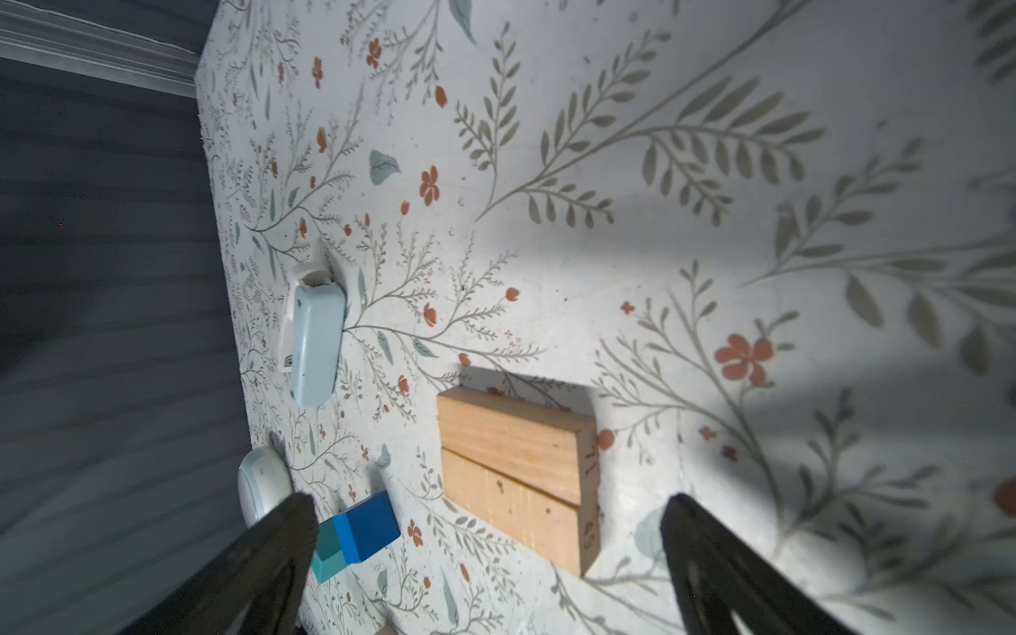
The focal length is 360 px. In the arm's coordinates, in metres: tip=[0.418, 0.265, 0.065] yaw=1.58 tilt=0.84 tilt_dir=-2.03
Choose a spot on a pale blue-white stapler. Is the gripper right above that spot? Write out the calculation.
Pale blue-white stapler: pixel (313, 341)
Where the gripper would land: (564, 457)
Error right in the picture ≈ -0.198 m
Error up in the picture ≈ 0.011 m
Picture right, in the arm's axes = (cos(yaw), sin(yaw)) = (cos(1.58), sin(1.58)) = (-0.009, 1.000)
Picture up, in the arm's axes = (-sin(yaw), cos(yaw)) = (-1.000, -0.009)
Move = error right × picture right + error up × picture up = -0.198 × (-0.009, 1.000) + 0.011 × (-1.000, -0.009) = (-0.009, -0.198) m
Target = tip + move = (0.418, 0.265) + (-0.009, -0.198) = (0.409, 0.067) m
Distance to move = √((-0.009)² + (-0.198)²) = 0.198 m
Lined up (within 0.02 m)? 0.198 ≥ 0.02, so no
